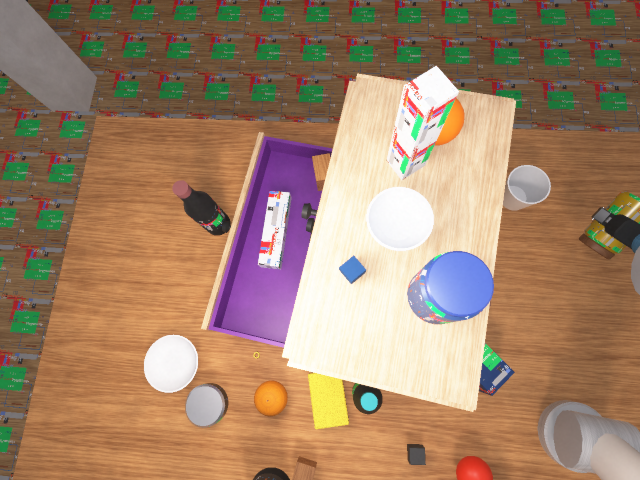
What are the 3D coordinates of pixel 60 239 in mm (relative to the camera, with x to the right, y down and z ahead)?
(-1065, -2, 1637)

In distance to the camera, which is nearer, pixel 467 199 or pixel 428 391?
pixel 428 391

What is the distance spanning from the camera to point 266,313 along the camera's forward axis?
0.89m

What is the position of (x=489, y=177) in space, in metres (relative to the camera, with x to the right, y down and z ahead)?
(0.258, -0.095, 0.608)

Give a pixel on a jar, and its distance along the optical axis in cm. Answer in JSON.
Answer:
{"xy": [450, 288], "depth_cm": 44.4}

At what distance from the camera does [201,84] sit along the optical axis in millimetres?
1784

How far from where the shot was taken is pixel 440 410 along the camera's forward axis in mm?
832

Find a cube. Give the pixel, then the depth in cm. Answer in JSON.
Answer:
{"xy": [416, 454], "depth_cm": 78.6}

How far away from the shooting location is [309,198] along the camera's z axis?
957 millimetres

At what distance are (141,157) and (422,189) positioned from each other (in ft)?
2.46

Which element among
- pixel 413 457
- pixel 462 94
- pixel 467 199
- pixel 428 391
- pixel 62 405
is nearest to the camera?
pixel 428 391

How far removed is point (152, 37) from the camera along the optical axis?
1.86 metres

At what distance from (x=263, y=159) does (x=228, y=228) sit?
184mm

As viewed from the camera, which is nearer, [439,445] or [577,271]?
[439,445]

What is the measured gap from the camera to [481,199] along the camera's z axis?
0.60 meters

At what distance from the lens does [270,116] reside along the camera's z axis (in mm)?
1724

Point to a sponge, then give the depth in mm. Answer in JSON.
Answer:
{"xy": [327, 401], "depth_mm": 820}

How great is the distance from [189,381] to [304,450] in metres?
0.28

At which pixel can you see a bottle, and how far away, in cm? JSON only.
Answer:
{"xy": [201, 208], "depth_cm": 80.5}

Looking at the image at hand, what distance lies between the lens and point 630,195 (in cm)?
73.5

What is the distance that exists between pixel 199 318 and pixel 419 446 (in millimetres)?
540
